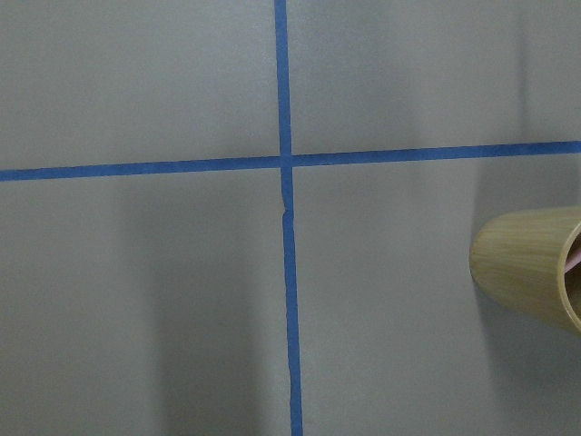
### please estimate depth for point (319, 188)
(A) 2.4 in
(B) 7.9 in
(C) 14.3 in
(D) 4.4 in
C

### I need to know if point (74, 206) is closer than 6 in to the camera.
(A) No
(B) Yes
A

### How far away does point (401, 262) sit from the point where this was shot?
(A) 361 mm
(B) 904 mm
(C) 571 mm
A

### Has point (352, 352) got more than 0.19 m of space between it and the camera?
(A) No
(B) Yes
B

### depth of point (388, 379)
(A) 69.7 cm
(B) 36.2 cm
B

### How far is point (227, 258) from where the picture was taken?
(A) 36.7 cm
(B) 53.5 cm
A

